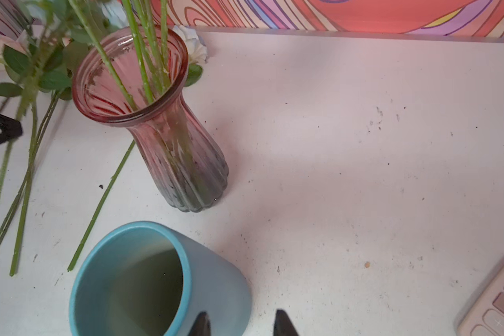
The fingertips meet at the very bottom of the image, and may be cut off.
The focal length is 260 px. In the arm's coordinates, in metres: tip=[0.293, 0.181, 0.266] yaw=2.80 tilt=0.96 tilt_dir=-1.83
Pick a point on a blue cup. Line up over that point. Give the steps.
Blue cup: pixel (143, 256)
Spot straight below the gripper: (265, 326)
Gap right in the image ≈ -0.082 m
Gap up in the image ≈ 0.042 m
Image right, in the arm's axes = (cos(yaw), sin(yaw)) = (cos(2.80), sin(2.80)) = (-0.942, 0.335)
Image up, in the arm's axes = (-sin(yaw), cos(yaw)) = (-0.335, -0.942)
Move = gap right × image right + gap up × image up = -0.082 × (-0.942, 0.335) + 0.042 × (-0.335, -0.942) = (0.063, -0.067) m
Goal = tip + move = (0.293, 0.181) + (0.063, -0.067) = (0.356, 0.114) m
Length of the move = √(0.063² + (-0.067)²) = 0.092 m
Lined up before moving (within 0.02 m)? 0.092 ≥ 0.02, so no
